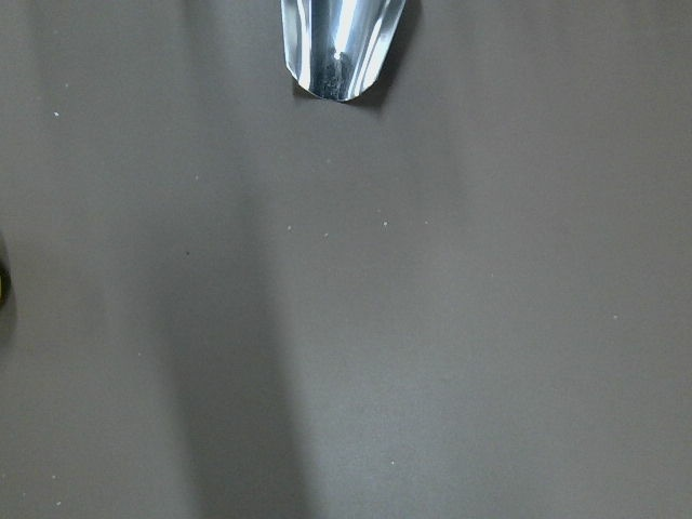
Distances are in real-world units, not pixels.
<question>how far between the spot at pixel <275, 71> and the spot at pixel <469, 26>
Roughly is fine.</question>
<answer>about 6 inches</answer>
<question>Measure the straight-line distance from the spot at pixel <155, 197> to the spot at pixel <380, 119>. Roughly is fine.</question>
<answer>about 7 inches</answer>
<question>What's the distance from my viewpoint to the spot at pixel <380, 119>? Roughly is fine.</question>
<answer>about 15 inches</answer>
